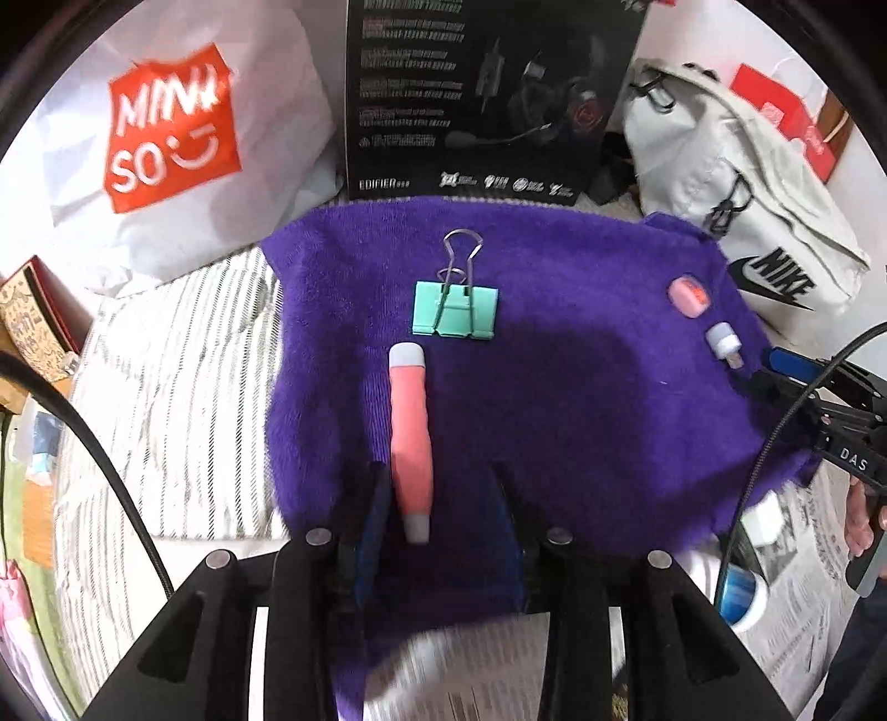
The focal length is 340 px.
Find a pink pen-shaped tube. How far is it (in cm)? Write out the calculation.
Position in the image: (411, 441)
Endpoints: (391, 444), (430, 442)
Size in pixels = sqrt((430 - 391)**2 + (444 - 442)**2) = 39 px
Physical size ~ 1.6 cm
Depth = focal length * physical size / size in pixels = 340 * 1.6 / 39 = 13.9 cm
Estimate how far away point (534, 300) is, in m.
0.196
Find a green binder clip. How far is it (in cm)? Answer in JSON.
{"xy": [448, 309], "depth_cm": 16.9}
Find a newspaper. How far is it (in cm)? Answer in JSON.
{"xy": [485, 671], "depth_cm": 10.4}
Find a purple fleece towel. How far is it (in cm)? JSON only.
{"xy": [617, 421], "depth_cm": 16.2}
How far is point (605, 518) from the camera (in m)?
0.137
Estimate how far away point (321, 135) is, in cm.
17.9
